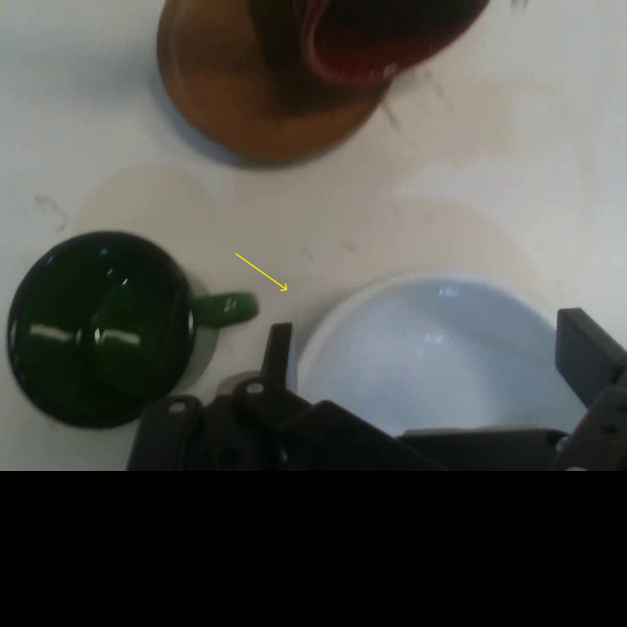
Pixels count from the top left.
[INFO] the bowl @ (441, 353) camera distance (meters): 0.337
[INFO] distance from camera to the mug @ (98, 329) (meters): 0.343
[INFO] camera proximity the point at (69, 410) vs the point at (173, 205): point at (69, 410)
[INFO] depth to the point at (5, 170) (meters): 0.379
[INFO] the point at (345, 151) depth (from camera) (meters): 0.367
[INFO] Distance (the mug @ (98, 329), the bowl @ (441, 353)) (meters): 0.197
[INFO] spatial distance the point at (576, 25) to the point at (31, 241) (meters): 0.363
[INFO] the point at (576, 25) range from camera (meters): 0.371
